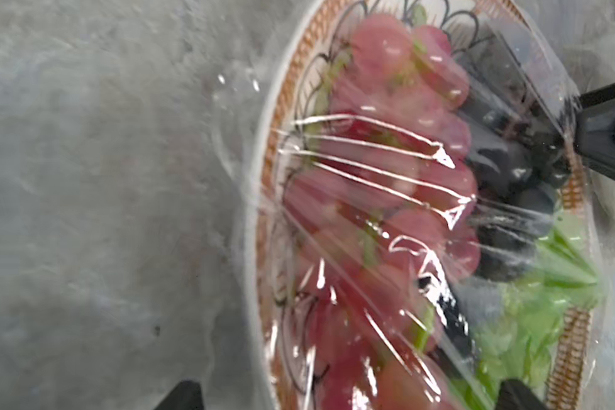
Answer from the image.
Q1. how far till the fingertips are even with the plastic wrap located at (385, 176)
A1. 3.7 cm forward.

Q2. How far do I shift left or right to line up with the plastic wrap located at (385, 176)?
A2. Best guess: 0.9 cm right.

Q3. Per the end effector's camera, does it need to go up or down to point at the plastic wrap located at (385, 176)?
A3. Up in the wrist-cam view.

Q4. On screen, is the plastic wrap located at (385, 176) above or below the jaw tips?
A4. The plastic wrap located at (385, 176) appears above the jaw tips in the picture.

